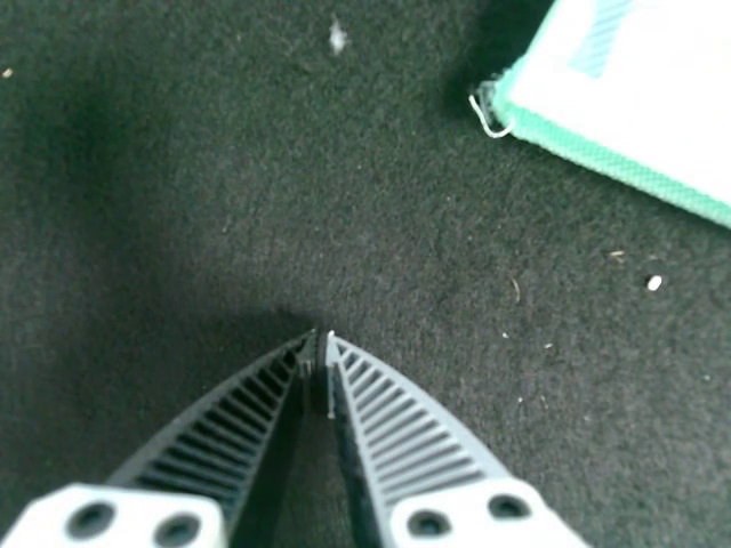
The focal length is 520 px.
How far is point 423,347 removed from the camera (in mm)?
149

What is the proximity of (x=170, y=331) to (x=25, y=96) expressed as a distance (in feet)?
0.282

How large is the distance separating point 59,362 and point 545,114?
150 mm

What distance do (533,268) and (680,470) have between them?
0.068m

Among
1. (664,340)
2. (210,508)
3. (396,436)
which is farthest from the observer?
(664,340)

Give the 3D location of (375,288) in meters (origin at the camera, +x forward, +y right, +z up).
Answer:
(0.150, 0.006, -0.006)

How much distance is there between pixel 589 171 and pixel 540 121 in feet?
0.081

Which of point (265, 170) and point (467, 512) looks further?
point (265, 170)

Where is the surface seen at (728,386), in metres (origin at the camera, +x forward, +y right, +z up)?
(0.140, 0.101, -0.032)

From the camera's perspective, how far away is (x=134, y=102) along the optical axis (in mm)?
157

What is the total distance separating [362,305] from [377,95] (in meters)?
0.061

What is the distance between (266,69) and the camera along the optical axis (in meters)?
0.152

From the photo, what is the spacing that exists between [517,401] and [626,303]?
0.132ft

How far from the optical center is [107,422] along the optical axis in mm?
148

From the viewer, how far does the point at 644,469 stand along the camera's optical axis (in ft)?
0.471

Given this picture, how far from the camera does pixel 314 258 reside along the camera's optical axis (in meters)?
0.152

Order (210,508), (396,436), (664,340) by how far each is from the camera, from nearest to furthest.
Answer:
(210,508), (396,436), (664,340)

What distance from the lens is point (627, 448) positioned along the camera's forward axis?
0.144 m

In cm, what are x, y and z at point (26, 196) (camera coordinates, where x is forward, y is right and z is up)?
(16.0, -10.0, 2.2)

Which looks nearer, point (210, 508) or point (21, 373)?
point (210, 508)

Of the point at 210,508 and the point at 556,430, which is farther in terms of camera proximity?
the point at 556,430

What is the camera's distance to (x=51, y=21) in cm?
15.9

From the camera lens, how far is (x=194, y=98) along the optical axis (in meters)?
0.155
